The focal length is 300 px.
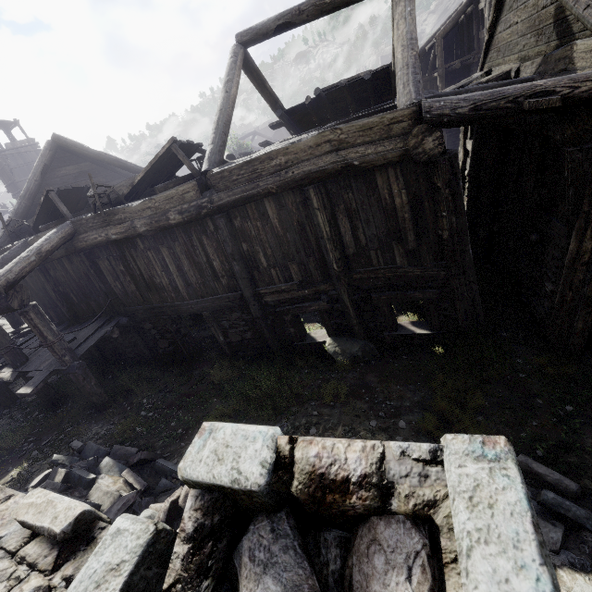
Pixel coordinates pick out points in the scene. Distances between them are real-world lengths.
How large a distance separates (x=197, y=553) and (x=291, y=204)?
5931 millimetres

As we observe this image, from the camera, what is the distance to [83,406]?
907 cm

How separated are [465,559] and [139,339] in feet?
35.6

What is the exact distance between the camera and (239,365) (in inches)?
336

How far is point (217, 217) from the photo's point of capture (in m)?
6.89

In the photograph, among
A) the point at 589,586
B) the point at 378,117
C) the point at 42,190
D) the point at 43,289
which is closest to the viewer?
the point at 589,586

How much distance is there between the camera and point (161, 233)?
7699 mm

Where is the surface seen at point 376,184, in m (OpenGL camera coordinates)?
(1.56, 2.14, -5.69)

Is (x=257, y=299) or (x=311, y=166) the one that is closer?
(x=311, y=166)

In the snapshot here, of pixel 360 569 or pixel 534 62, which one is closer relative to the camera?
pixel 360 569

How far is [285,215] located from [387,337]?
380 centimetres

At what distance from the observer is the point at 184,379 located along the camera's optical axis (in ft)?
28.3

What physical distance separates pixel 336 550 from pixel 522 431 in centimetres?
527

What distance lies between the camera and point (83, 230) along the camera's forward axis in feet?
27.1

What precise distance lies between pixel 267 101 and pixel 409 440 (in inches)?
475

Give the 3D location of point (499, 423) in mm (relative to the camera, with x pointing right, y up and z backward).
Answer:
(3523, -2207, -5137)

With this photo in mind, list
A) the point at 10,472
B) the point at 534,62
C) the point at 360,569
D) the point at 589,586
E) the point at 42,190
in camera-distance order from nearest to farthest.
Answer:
the point at 360,569 → the point at 589,586 → the point at 534,62 → the point at 10,472 → the point at 42,190

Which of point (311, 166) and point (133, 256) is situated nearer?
point (311, 166)

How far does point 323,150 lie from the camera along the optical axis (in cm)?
564

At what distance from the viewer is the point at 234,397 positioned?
705 centimetres

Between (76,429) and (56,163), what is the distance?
11.3m

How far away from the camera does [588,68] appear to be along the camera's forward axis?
480cm

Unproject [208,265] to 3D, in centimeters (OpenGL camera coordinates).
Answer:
(-229, 79, -775)
